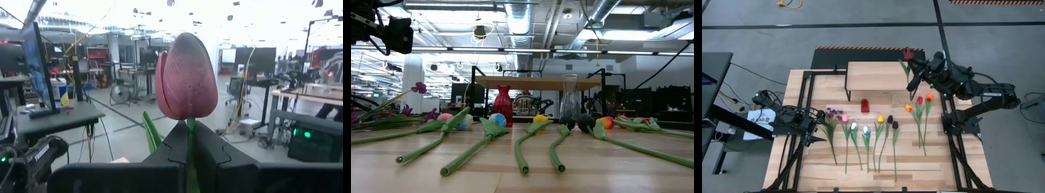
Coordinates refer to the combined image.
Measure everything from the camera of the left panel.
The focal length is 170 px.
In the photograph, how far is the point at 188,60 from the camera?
93mm

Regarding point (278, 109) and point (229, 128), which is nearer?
point (278, 109)

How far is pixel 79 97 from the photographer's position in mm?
1473

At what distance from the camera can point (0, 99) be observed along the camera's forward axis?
2.615 meters

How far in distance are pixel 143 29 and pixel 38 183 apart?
16.641ft

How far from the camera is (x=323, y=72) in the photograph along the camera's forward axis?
242.4cm

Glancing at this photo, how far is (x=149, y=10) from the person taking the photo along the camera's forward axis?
16.021 ft

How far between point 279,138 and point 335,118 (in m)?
0.745

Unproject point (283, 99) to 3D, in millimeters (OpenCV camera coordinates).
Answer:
(1755, 34, 2718)

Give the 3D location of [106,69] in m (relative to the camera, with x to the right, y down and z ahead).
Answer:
(-1.976, -0.845, 5.265)

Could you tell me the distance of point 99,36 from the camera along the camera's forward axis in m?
5.119

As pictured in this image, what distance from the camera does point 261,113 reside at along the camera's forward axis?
11.670 ft

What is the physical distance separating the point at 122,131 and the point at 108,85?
2.770 m

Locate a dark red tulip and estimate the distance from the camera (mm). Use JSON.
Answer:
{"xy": [186, 78], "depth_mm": 91}

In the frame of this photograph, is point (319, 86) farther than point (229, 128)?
No

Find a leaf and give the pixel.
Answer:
[152, 131]

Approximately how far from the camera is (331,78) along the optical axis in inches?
91.96
